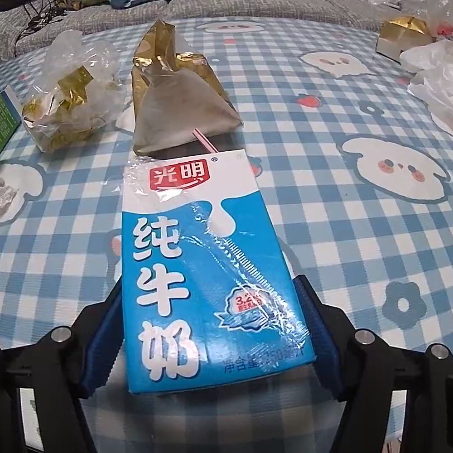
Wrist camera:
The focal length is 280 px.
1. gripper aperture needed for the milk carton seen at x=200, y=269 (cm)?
6.2 centimeters
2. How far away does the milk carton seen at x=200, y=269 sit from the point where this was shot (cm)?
10.2 centimeters
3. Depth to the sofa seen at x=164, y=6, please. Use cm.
79.9 centimeters
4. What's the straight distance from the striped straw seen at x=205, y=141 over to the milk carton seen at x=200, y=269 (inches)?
4.1 inches
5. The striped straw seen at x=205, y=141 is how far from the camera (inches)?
7.1 inches
